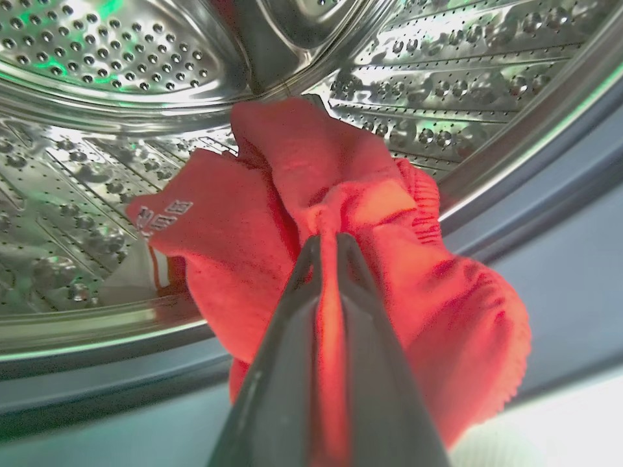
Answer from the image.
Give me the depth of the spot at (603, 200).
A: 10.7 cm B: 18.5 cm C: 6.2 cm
A
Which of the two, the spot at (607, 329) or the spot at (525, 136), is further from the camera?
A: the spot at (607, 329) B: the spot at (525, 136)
B
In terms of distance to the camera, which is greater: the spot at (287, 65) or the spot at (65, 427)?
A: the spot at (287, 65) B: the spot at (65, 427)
A
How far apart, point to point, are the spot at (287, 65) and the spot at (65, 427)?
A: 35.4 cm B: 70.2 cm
A
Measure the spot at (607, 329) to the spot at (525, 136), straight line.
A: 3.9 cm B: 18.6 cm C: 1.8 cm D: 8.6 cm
D
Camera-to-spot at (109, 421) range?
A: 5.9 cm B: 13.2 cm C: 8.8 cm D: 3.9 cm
B
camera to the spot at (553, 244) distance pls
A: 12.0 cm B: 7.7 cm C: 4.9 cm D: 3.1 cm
A
